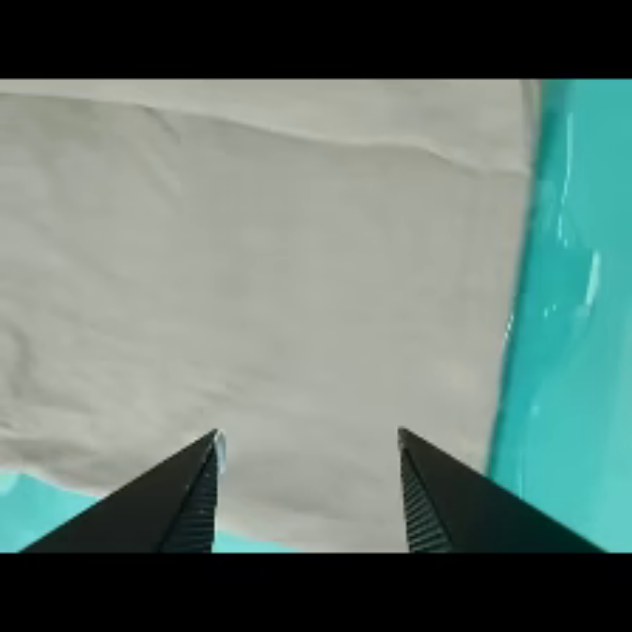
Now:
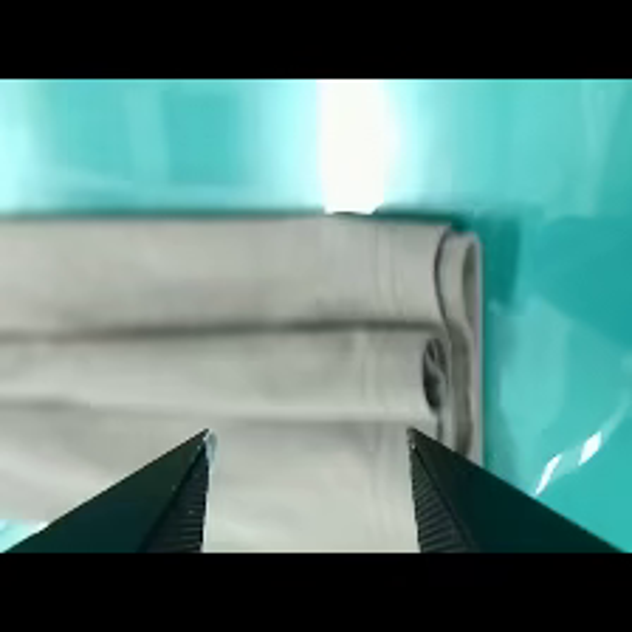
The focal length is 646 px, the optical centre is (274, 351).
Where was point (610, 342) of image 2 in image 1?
out of view
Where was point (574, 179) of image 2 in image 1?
out of view
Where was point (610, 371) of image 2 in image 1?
out of view
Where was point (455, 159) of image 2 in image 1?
out of view
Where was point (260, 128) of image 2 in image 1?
out of view
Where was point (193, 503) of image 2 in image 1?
on the gripper
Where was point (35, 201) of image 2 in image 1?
out of view
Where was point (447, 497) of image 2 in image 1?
on the gripper
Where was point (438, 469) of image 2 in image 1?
on the gripper
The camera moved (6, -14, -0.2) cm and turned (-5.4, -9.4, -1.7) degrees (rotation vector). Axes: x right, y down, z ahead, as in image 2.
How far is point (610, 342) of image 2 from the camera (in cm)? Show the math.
Same point in image 1: out of view, so can't triangulate
Depth ~ 22.7 cm
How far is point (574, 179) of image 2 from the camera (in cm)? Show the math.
Same point in image 1: out of view, so can't triangulate
Depth ~ 21.5 cm
